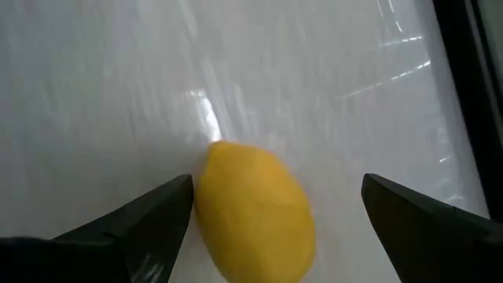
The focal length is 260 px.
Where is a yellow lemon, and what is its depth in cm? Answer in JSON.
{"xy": [255, 223], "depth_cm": 10.2}
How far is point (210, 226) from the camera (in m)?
0.107
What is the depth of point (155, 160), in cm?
13.5
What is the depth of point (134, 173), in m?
0.132
